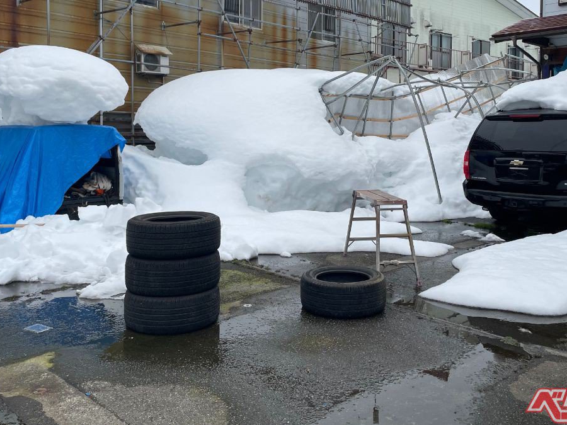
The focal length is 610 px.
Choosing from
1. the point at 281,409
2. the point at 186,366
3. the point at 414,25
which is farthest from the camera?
the point at 414,25

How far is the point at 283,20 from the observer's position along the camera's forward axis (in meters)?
18.7

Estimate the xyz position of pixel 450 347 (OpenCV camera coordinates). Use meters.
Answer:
(1.35, 1.09, 4.86)

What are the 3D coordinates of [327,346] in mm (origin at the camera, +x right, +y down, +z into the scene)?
(356, 1091, 4913)

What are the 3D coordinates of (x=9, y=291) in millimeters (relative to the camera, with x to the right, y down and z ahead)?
(-2911, 845, 6533)

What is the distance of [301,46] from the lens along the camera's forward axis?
62.9 feet

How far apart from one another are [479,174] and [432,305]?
396cm

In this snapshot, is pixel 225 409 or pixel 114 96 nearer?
pixel 225 409

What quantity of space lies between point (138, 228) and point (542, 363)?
11.2ft

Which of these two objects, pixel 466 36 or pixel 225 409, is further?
pixel 466 36

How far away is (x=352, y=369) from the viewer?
443 cm

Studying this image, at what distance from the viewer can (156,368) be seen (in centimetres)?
450

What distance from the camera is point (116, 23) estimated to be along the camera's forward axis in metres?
13.9

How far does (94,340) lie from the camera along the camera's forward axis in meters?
5.05

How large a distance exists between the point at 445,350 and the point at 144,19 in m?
12.6

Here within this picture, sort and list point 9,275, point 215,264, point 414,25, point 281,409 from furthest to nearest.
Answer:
point 414,25 → point 9,275 → point 215,264 → point 281,409

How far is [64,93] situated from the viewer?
31.5 ft

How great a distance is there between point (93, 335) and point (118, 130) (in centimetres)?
1027

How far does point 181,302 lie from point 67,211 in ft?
17.3

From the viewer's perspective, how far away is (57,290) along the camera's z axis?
660 centimetres

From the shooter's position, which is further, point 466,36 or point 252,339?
point 466,36

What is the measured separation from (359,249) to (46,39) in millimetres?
8880

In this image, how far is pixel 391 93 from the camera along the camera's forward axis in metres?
14.7
